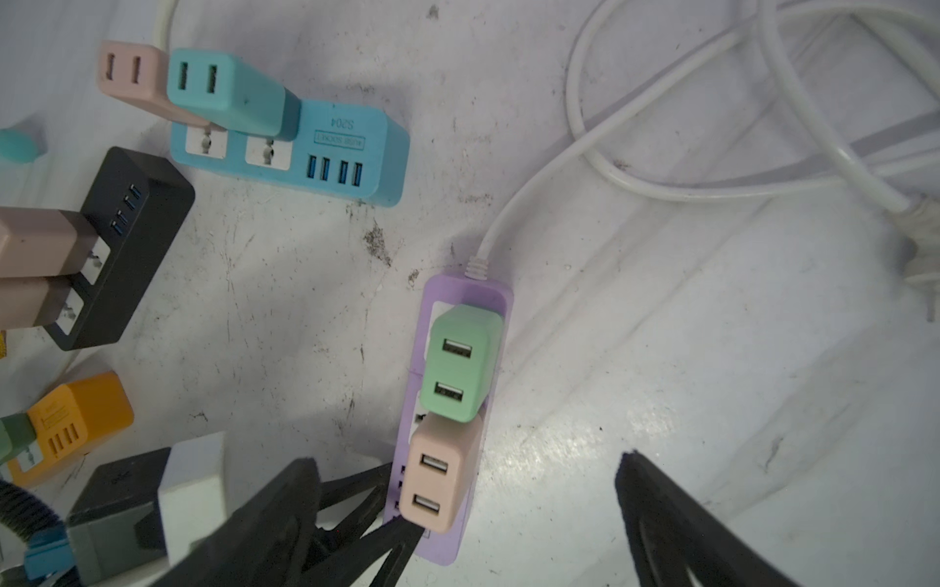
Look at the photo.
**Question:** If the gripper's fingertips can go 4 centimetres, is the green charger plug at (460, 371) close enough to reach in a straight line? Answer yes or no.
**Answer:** No.

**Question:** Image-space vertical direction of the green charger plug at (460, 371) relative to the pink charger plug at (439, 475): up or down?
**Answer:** Up.

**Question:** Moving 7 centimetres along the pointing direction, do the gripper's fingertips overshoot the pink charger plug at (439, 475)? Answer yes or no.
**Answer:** Yes.

